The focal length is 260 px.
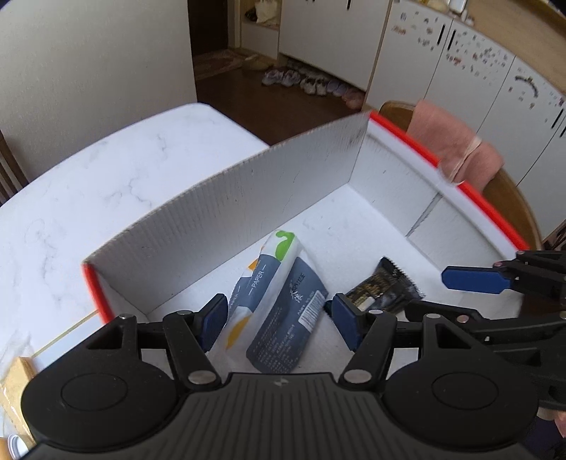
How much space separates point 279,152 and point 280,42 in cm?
240.7

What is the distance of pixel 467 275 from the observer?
0.513ft

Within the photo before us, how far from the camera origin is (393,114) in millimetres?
448

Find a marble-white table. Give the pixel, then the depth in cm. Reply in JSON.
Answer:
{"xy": [106, 184], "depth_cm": 29.9}

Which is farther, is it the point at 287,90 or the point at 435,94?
the point at 287,90

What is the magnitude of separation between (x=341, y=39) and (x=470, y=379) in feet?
6.865

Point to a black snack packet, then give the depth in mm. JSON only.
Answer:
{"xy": [386, 290], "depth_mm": 215}

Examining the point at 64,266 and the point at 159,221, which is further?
the point at 64,266

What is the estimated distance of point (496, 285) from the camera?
12.9cm

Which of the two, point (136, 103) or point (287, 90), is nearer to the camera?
point (136, 103)

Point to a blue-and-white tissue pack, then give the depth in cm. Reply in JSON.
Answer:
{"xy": [279, 301], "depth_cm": 18.5}

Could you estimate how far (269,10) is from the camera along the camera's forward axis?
1826 millimetres

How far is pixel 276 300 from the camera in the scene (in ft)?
0.600

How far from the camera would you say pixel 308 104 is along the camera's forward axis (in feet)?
5.903

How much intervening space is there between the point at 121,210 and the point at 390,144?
0.308 metres

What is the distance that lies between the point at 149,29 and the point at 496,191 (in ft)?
3.920

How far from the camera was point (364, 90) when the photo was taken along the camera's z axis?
165.7 cm

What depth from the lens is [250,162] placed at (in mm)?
181

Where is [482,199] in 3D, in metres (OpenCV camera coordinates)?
(0.177, -0.032, 0.181)

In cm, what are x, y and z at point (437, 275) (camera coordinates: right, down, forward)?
(17.6, 4.4, 25.8)
